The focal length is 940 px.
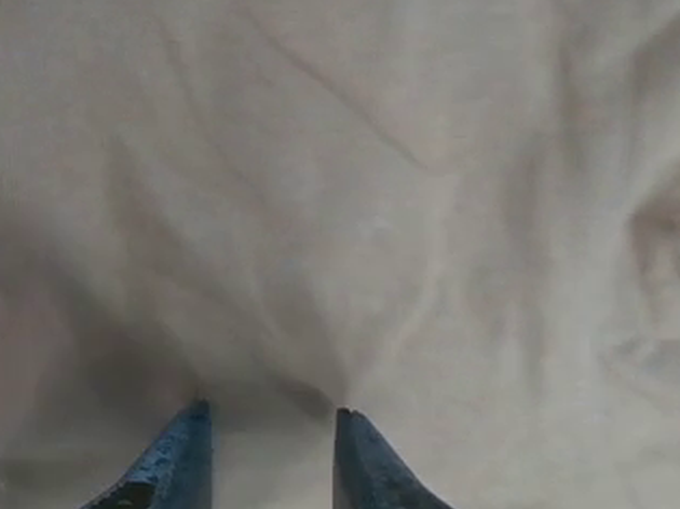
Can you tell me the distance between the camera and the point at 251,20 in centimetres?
13.5

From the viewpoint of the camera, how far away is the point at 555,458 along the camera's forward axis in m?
0.184

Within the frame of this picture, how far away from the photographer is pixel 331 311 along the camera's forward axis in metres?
0.154

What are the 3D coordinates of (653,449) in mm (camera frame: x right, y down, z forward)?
(64, 41, 195)

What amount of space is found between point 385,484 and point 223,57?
65mm

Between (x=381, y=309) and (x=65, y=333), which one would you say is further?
(x=381, y=309)

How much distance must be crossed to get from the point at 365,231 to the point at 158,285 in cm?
3.5

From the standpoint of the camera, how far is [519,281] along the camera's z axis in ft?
0.551

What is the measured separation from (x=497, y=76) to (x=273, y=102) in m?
0.038

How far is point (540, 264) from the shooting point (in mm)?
169

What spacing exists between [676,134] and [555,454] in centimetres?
6.4

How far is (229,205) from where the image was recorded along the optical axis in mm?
142

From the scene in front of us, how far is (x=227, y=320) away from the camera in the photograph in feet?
0.482

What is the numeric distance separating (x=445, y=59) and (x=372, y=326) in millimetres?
45

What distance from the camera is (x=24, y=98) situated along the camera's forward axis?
0.125m

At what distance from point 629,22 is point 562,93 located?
0.016 meters

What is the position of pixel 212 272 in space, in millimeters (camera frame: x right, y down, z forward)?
(-20, 3, 144)

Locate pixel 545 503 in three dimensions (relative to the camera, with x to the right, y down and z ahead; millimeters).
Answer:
(41, 50, 187)

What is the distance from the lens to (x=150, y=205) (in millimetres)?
137
